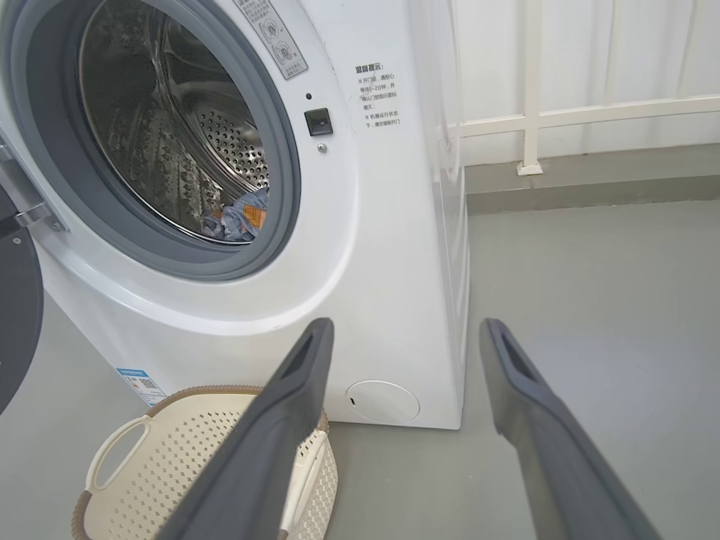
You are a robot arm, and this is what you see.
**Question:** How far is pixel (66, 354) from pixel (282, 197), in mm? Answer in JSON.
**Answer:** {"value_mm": 915}

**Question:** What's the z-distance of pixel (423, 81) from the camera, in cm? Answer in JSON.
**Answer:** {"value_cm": 28}

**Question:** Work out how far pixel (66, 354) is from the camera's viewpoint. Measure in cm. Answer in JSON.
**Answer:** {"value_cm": 95}

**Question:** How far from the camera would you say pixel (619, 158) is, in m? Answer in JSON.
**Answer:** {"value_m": 1.02}

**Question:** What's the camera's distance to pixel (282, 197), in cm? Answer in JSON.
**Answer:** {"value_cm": 37}

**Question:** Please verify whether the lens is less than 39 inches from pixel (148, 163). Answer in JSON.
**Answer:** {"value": true}

